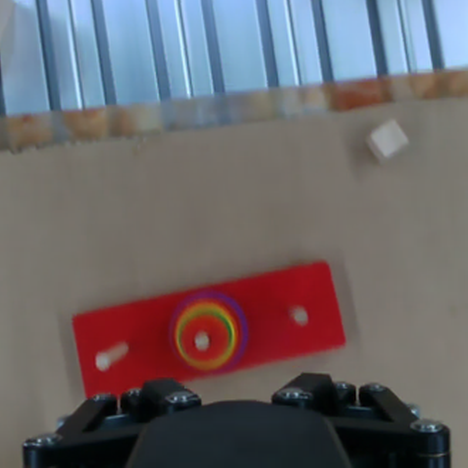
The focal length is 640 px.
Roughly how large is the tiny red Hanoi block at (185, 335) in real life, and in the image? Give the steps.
True span ≈ 18.0 cm
Opposite edges: (79, 358), (337, 303)
Span in pixels = √((337 - 79)² + (358 - 303)²) = 264 px
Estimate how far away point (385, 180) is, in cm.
45.7
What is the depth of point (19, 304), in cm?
45.3
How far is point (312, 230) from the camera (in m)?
0.46
